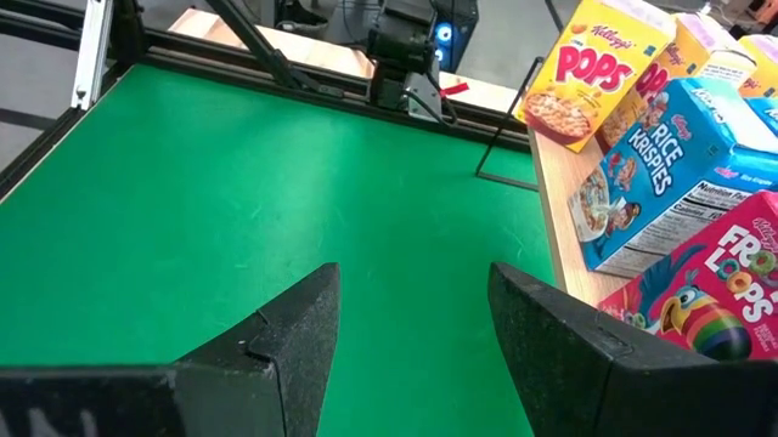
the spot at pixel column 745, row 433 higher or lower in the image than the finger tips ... Lower.
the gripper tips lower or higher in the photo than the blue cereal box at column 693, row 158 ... Lower.
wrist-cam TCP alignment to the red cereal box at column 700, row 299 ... 0.148 meters to the right, then 0.051 meters down.
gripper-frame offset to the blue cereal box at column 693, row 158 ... 0.164 meters to the right, then 0.009 meters up, then 0.124 meters forward.
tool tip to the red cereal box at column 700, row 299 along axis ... 0.074 meters.
